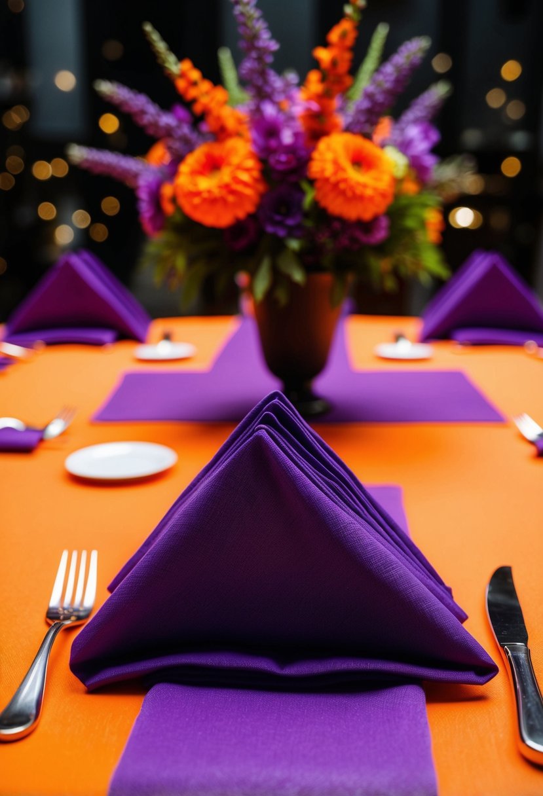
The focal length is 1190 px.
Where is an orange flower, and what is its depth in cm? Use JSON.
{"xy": [329, 78], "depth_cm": 140.0}
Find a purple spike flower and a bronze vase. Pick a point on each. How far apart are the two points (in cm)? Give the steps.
Purple spike flower: at (154, 117), depth ≈ 147.6 cm
Bronze vase: at (299, 340), depth ≈ 154.5 cm
Gap in the image plane ≈ 32.9 cm
Depth gap = 154.5 - 147.6 = 6.9 cm
Straight-line distance = √(gap in the image plane² + depth gap²) = √(32.9² + 6.9²) = 33.6 cm
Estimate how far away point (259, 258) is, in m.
1.446
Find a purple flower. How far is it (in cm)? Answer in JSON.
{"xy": [386, 86], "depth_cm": 144.7}
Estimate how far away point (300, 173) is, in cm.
143.9
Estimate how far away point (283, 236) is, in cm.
143.1
